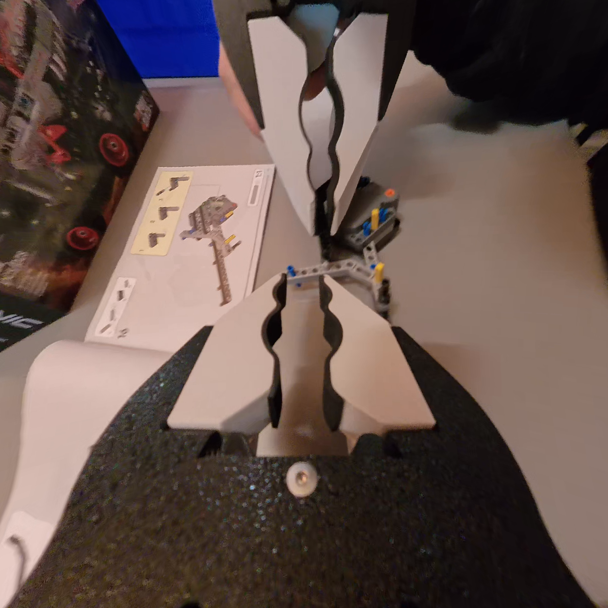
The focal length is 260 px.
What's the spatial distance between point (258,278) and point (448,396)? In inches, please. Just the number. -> 6.6
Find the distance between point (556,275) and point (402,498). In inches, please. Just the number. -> 8.9
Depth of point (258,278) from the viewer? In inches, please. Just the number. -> 8.4
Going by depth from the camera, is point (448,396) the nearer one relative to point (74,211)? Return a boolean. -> true
